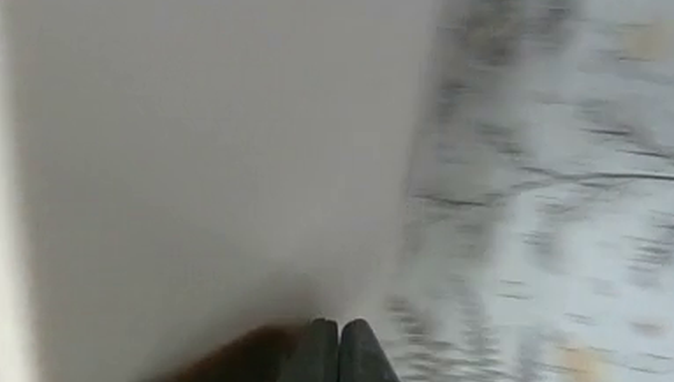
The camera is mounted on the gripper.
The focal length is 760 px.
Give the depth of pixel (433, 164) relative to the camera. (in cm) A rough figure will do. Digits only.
24
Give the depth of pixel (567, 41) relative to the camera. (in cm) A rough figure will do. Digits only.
20
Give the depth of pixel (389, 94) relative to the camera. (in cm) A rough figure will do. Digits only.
22
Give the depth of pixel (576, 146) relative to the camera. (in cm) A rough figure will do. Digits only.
20
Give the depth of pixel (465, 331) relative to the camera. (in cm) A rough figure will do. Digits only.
25
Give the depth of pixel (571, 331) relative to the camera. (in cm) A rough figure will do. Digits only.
22
